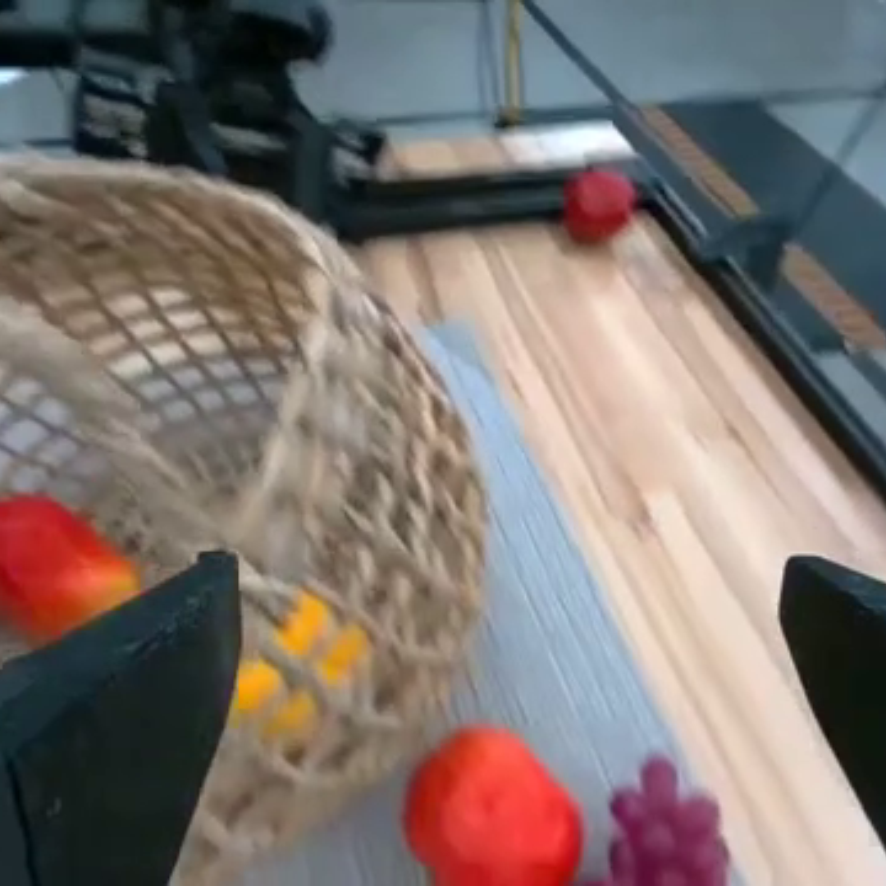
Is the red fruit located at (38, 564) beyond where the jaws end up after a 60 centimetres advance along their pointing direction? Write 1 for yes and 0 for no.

0

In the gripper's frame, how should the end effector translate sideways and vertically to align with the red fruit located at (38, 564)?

left 20.9 centimetres and down 13.1 centimetres

